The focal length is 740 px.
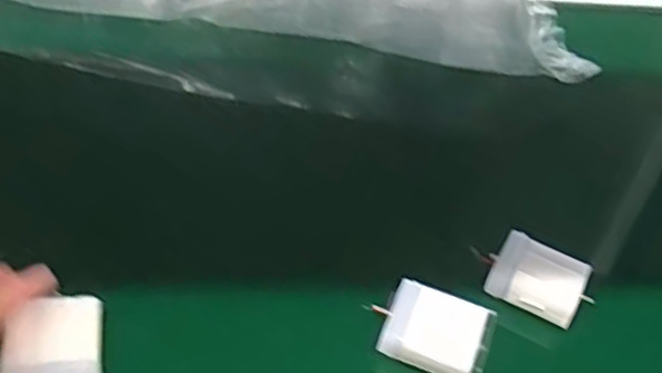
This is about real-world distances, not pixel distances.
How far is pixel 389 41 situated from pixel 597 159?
1.226ft

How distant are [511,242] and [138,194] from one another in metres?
0.361

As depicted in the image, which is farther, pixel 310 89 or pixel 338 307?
pixel 310 89

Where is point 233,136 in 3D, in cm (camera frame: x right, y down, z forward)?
(-8.6, -4.4, 65.7)

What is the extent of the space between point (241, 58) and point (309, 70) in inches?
2.35

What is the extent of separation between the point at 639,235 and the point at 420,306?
555 mm

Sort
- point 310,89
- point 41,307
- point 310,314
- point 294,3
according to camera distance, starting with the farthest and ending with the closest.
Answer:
point 310,89 → point 294,3 → point 310,314 → point 41,307

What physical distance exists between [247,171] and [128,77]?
5.44 inches

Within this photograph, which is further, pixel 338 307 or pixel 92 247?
pixel 92 247

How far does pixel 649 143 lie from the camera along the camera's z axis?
2.665 feet

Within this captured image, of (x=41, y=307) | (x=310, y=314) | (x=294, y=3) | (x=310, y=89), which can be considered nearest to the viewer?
(x=41, y=307)

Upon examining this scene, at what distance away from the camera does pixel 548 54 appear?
0.568 metres

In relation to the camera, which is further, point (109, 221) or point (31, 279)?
point (109, 221)

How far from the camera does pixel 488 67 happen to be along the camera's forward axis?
564 mm

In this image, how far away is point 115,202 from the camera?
0.644 m

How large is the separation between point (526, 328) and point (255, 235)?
332 millimetres

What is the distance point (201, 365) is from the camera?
37.2cm

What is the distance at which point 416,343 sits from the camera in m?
0.361

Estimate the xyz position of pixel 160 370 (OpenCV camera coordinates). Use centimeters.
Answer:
(-8.4, 9.0, 36.2)

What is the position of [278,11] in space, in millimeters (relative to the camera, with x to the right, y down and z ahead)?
(-40, -133, 563)

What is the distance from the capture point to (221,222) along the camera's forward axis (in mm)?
684

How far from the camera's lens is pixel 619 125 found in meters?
0.810

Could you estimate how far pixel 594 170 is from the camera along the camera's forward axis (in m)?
0.834
